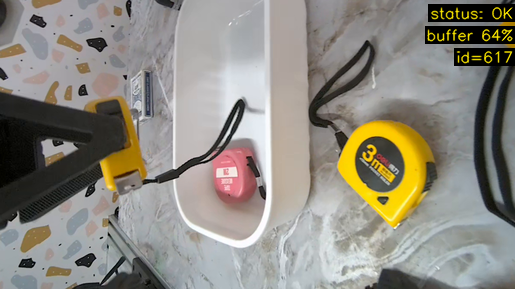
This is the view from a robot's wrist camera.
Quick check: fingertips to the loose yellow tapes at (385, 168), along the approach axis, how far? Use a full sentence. The forward distance from the fingertips along the approach axis to the loose yellow tapes at (385, 168) is 94 mm.
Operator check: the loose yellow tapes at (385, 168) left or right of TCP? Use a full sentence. Aligning the TCP with the loose yellow tapes at (385, 168) requires a shift to the right.
